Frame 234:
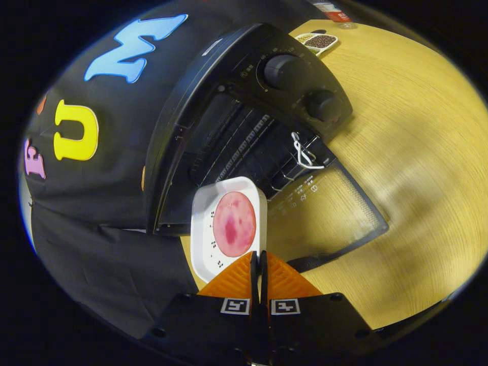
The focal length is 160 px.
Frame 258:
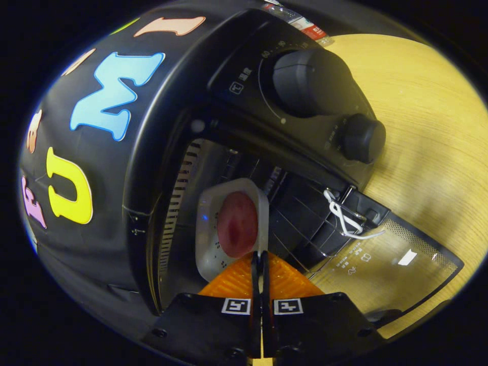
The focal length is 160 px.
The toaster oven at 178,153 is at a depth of 2.6 in.
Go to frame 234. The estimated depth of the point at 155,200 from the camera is 7.1 in.
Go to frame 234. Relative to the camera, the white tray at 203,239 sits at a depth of 9.1 in.
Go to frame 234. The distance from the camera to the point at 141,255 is 21.6 in.
